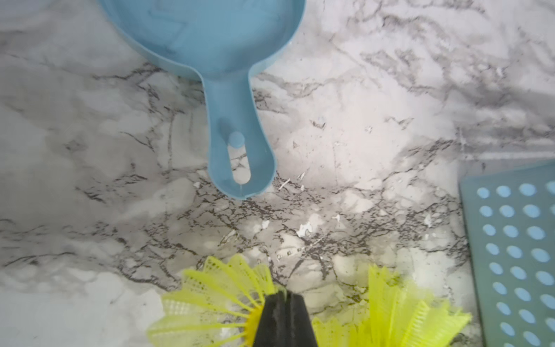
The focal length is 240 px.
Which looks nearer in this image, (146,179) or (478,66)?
(146,179)

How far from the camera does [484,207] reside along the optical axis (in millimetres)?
203

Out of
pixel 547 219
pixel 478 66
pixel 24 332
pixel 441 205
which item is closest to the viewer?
pixel 24 332

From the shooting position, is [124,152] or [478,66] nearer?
[124,152]

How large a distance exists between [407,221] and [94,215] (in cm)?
22.6

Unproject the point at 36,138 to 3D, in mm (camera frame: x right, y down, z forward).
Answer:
(-135, -19, 134)

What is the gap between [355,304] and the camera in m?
0.18

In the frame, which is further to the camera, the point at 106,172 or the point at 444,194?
the point at 444,194

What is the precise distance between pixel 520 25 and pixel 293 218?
380mm

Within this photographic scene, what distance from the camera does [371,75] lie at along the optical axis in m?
0.21

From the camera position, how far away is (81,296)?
13.1cm

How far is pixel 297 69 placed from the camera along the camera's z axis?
0.19 m

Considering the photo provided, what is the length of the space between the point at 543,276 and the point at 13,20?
0.37 m

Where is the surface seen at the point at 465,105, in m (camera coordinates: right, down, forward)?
(0.195, -0.067, 0.244)

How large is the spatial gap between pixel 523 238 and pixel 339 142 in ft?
0.50

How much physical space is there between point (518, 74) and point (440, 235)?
0.742ft

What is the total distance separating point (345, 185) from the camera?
0.622 ft

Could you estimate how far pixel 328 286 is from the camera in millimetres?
174

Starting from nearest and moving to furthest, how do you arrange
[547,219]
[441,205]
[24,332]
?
[24,332]
[547,219]
[441,205]

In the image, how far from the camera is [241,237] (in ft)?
0.53

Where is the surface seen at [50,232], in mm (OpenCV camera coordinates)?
(-123, 30, 130)

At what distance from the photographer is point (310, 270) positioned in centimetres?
17.2

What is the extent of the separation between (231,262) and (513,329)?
0.733ft
